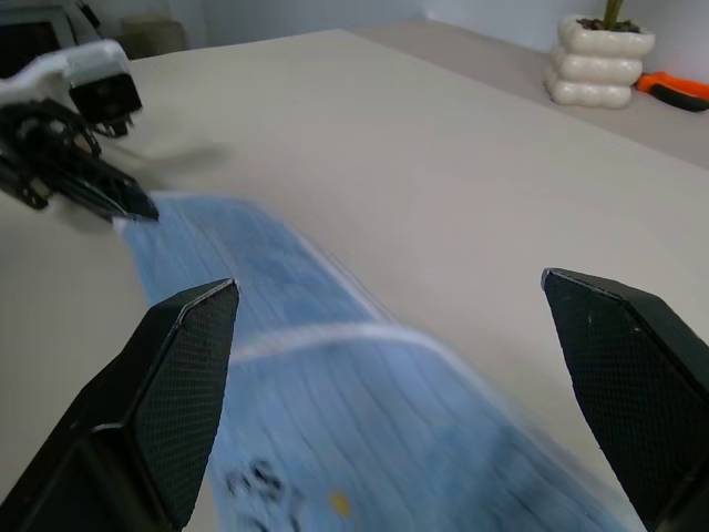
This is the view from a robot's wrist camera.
Prompt: Order the spot at pixel (143, 338) and the towel @ (331, 388) by distance to the camera: which is closest?
Response: The spot at pixel (143, 338)

Prompt: What's the length of the vector from the towel @ (331, 388) to the spot at pixel (28, 126) (inches)?
Response: About 9.4 inches

Prompt: The spot at pixel (363, 491) is how far from the spot at pixel (661, 413) (inches)?
Response: About 5.0 inches

